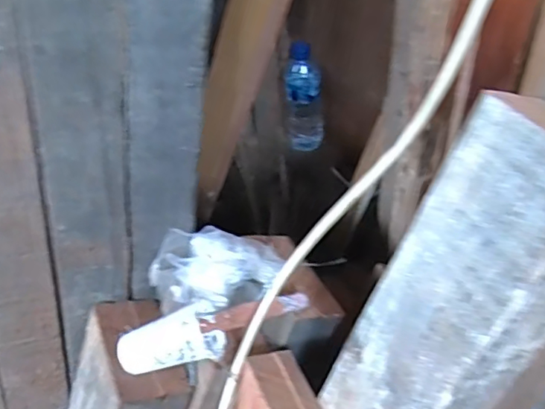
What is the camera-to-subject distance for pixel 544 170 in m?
0.33

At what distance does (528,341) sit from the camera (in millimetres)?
389

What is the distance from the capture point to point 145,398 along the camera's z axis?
0.57m

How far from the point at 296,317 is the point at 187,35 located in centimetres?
31.2

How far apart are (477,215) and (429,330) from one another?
0.10 metres

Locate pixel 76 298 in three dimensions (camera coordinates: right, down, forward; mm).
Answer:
(-233, 111, 648)

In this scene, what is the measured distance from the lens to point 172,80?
0.51m

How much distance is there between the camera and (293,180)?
3.931 ft

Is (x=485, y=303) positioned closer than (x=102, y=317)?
Yes

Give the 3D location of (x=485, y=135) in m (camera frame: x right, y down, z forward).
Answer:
(0.147, -0.048, 0.373)

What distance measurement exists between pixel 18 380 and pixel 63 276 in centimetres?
20.4

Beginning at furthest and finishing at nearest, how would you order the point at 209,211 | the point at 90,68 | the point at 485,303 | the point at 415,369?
the point at 209,211
the point at 90,68
the point at 415,369
the point at 485,303

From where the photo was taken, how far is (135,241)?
24.42 inches

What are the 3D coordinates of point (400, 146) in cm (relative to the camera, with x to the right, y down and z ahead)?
(11.3, -5.2, 48.1)

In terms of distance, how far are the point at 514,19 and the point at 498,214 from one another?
0.30m

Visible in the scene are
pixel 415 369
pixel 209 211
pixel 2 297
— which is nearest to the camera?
pixel 415 369

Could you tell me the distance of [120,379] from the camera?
56.6 cm

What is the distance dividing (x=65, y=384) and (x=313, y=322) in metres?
0.38

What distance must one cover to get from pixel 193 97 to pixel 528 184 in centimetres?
31.4

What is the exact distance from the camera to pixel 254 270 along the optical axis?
61.6 centimetres

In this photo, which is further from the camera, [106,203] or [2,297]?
[2,297]

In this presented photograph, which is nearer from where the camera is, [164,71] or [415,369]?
[415,369]

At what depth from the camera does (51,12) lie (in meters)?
0.44
